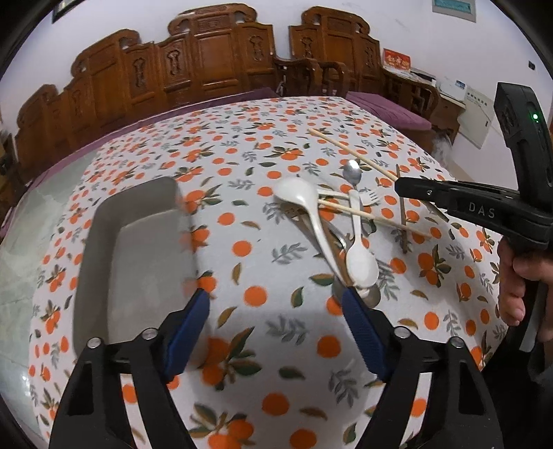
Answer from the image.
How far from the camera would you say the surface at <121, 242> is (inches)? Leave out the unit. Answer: 9.0
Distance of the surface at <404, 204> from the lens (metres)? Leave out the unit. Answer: 0.270
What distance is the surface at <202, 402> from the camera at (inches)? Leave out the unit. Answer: 5.0
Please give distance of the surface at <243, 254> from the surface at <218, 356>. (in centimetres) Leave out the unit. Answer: 10.7
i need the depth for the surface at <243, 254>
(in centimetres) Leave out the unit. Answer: 22.1
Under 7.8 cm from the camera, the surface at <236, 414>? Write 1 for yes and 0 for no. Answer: 0
